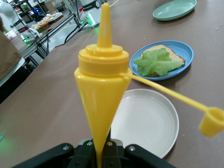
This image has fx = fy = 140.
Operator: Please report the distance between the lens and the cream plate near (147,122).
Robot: 32.1 cm.
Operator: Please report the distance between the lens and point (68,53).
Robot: 82.9 cm.
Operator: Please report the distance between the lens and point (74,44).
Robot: 90.0 cm.
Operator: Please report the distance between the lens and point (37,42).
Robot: 140.8 cm.
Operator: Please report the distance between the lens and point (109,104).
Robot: 10.2 cm.
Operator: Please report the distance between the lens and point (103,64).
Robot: 9.5 cm.
